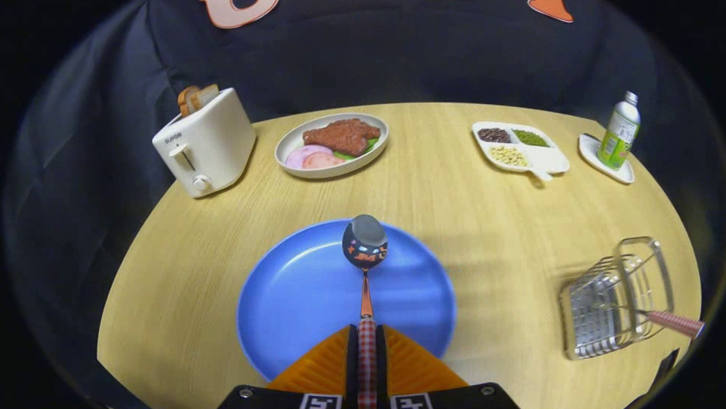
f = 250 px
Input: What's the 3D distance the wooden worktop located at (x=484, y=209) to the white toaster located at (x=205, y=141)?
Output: 42.8 cm.
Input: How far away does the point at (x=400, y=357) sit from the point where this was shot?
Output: 9.2 cm.
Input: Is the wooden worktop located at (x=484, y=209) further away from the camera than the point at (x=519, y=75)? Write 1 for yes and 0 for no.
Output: 0
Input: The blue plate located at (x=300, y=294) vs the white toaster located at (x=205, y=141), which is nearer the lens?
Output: The blue plate.
